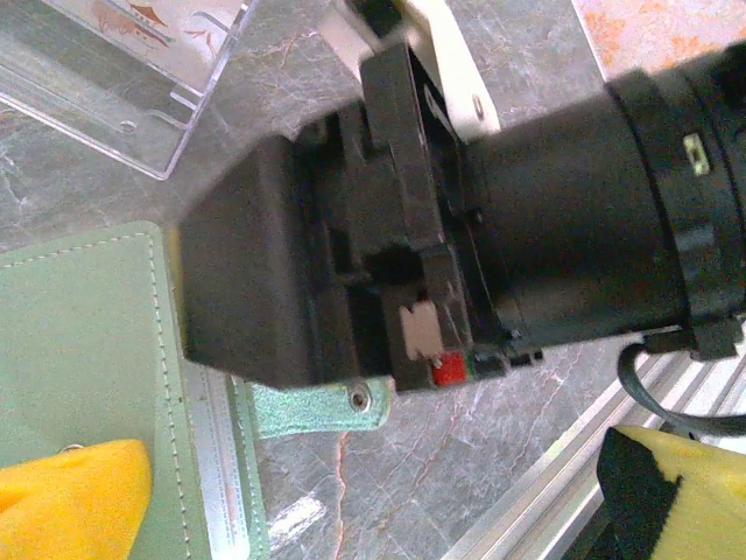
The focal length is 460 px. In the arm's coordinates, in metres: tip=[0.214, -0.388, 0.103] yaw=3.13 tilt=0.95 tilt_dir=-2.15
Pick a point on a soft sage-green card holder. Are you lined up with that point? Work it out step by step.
Soft sage-green card holder: at (82, 338)
Going straight down, the gripper lands at: (230, 440)
Gap right in the picture ≈ -0.052 m
Gap up in the picture ≈ 0.025 m
Picture right, in the arm's axes = (cos(yaw), sin(yaw)) = (cos(3.13), sin(3.13)) = (-1.000, 0.012)
Picture up, in the arm's axes = (-sin(yaw), cos(yaw)) = (-0.012, -1.000)
Move = gap right × picture right + gap up × picture up = -0.052 × (-1.000, 0.012) + 0.025 × (-0.012, -1.000) = (0.052, -0.026) m
Target = tip + move = (0.214, -0.388) + (0.052, -0.026) = (0.266, -0.414) m
Length of the move = √(0.052² + (-0.026)²) = 0.058 m
Lined up (within 0.02 m)? 0.058 ≥ 0.02, so no
